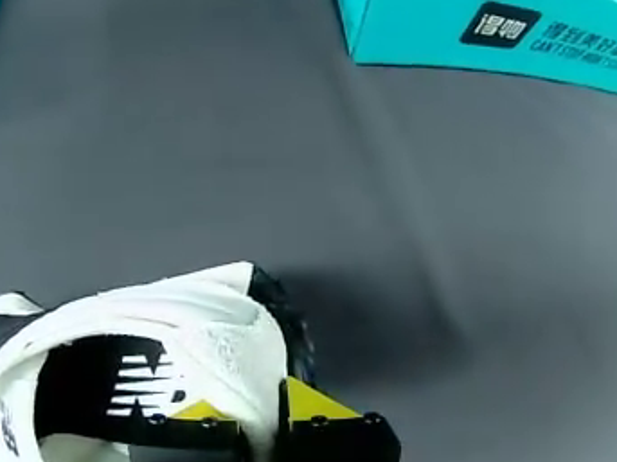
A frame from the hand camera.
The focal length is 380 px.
Question: what is distance of the point at (x=259, y=399) to the camera
A. 14 centimetres B. 22 centimetres C. 9 centimetres D. 33 centimetres
Answer: C. 9 centimetres

Question: What is the distance between the camera and the point at (x=58, y=76)?
A. 28 centimetres B. 47 centimetres
Answer: A. 28 centimetres

Question: Find the depth of the point at (x=261, y=169).
A. 28 centimetres B. 17 centimetres C. 47 centimetres D. 10 centimetres
Answer: A. 28 centimetres

Question: Find the depth of the point at (x=304, y=268).
A. 27 centimetres B. 13 centimetres C. 9 centimetres D. 19 centimetres
Answer: A. 27 centimetres

Question: What's the camera's distance to the point at (x=491, y=232)?
A. 47 centimetres B. 10 centimetres C. 17 centimetres D. 28 centimetres
Answer: D. 28 centimetres

